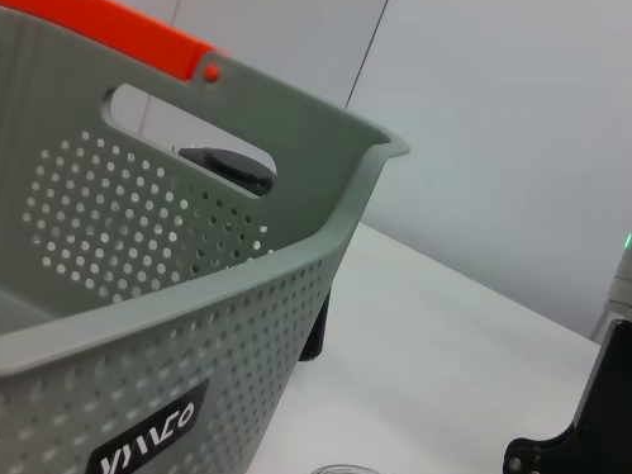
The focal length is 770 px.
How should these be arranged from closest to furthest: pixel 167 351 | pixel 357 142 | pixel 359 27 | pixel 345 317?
pixel 167 351
pixel 357 142
pixel 345 317
pixel 359 27

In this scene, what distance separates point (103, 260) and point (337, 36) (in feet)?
1.588

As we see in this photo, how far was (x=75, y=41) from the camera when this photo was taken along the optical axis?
0.433m

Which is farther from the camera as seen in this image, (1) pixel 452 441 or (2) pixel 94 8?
(1) pixel 452 441

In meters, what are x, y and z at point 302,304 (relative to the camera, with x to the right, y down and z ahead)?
(-0.006, 0.029, 0.323)

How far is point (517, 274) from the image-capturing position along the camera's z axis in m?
0.900

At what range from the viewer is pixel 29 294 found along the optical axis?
0.466 metres

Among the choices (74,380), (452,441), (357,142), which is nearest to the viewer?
(74,380)

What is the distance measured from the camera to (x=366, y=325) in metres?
0.649

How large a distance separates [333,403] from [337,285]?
0.710ft

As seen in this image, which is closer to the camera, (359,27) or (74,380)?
(74,380)

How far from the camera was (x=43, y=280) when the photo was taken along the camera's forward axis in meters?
0.462

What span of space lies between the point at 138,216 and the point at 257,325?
0.187 metres

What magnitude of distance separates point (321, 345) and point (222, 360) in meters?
0.254

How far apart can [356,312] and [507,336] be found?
178 millimetres

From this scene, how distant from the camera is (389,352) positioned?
61.3 cm

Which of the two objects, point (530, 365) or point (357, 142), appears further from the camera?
point (530, 365)

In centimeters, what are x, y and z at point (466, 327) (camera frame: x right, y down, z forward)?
(14.4, 8.7, 73.3)

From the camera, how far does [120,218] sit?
0.443m

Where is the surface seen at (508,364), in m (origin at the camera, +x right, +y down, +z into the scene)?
(0.172, 0.114, 0.684)

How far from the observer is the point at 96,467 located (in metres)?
0.209

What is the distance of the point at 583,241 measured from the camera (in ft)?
2.838

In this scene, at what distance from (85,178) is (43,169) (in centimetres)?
2.6
